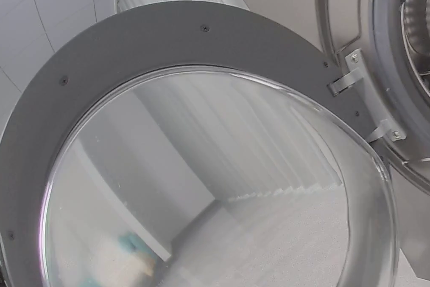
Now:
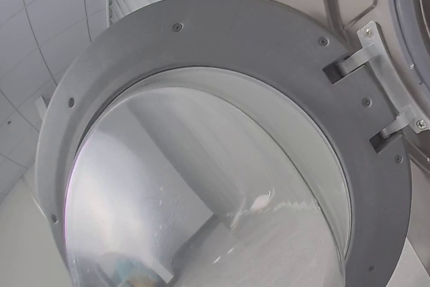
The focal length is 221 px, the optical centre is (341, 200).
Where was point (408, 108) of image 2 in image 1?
[385, 122]
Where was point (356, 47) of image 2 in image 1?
[344, 70]
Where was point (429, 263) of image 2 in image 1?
[408, 252]
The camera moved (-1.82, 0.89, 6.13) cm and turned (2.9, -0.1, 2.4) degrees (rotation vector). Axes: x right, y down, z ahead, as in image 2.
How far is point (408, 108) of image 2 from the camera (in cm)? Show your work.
Match in image 1: (385, 122)
Lens distortion: too large to triangulate
Estimated depth ≈ 23.5 cm
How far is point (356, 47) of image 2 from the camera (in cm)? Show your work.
Match in image 1: (344, 70)
Lens distortion: too large to triangulate
Estimated depth ≈ 21.8 cm
